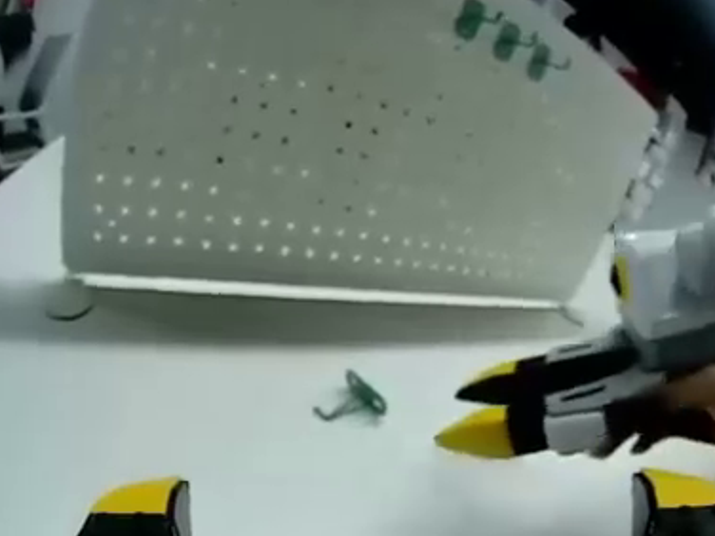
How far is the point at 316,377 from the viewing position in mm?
315

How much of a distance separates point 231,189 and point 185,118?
7.5 cm

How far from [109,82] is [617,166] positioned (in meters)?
0.63

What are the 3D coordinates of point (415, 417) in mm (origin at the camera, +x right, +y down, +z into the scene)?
(44, 118, 302)

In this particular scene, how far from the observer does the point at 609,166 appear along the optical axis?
490 mm

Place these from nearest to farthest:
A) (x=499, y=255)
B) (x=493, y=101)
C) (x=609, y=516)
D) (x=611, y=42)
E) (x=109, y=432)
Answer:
(x=109, y=432) < (x=609, y=516) < (x=493, y=101) < (x=499, y=255) < (x=611, y=42)

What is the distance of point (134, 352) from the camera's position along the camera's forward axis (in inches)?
10.76

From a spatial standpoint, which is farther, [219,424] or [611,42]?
[611,42]

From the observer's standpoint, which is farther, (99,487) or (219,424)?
(219,424)

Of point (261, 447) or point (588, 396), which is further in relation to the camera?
point (261, 447)

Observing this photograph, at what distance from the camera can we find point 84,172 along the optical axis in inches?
10.77

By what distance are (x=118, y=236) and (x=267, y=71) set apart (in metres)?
0.19

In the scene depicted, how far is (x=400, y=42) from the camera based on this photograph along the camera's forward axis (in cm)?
31.7

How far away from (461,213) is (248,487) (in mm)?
351

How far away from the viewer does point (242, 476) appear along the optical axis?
21.4 cm

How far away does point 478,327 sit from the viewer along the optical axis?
18.45 inches

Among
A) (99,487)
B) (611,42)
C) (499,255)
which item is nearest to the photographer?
(99,487)

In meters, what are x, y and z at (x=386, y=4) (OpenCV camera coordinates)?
(0.018, -0.226, 0.294)

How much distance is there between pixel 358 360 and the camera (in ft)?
1.15

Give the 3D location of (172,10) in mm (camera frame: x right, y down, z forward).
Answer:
(-147, -195, 239)

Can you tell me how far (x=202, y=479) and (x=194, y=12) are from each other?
32.1 cm

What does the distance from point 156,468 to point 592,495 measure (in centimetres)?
32.5

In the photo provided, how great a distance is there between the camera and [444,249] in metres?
0.46
